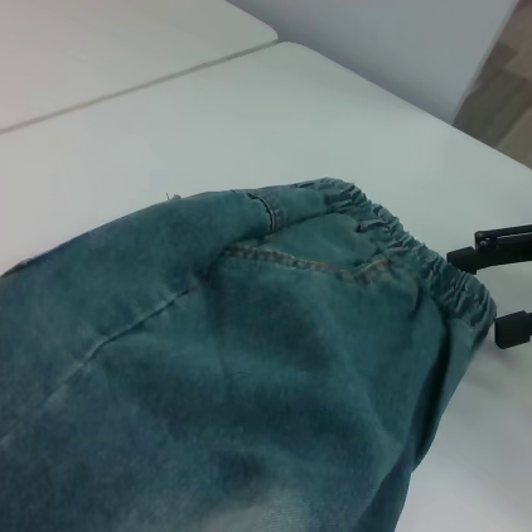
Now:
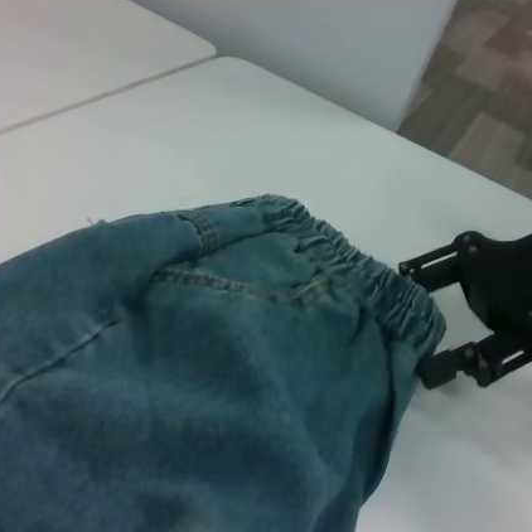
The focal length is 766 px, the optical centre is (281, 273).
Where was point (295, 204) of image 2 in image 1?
[353, 188]
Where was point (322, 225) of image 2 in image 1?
[378, 209]
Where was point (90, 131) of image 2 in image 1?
[160, 111]
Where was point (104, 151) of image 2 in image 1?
[173, 131]
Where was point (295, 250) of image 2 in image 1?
[356, 230]
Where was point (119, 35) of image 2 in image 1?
[186, 19]
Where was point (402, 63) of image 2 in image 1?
[461, 56]
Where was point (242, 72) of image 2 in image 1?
[303, 59]
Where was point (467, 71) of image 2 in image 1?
[517, 65]
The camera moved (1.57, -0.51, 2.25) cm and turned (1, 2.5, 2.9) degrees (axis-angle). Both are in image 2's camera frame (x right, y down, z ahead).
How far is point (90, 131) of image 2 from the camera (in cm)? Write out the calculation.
In image 1: (160, 111)
Lens distortion: small
Without the rotation = (160, 111) rotated by (-1, -2.5, -2.9) degrees = (118, 131)
Parallax in x = 118 - 90 = 28 px
Pixels from centre = 118 - 281 = -163 px
Depth = (focal length * move right - pixels from centre * move ahead) / parallax = (766 * 1.57 - (-163) * 2.25) / 28 = (1202.62 - (-366.75)) / 28 = 1569.37 / 28 = 56.0 cm
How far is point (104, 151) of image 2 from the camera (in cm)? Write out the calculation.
In image 1: (173, 131)
Lens distortion: small
Without the rotation = (173, 131) rotated by (-1, -2.5, -2.9) degrees = (132, 150)
Parallax in x = 132 - 104 = 28 px
Pixels from centre = 132 - 281 = -149 px
Depth = (focal length * move right - pixels from centre * move ahead) / parallax = (766 * 1.57 - (-149) * 2.25) / 28 = (1202.62 - (-335.25)) / 28 = 1537.87 / 28 = 54.9 cm
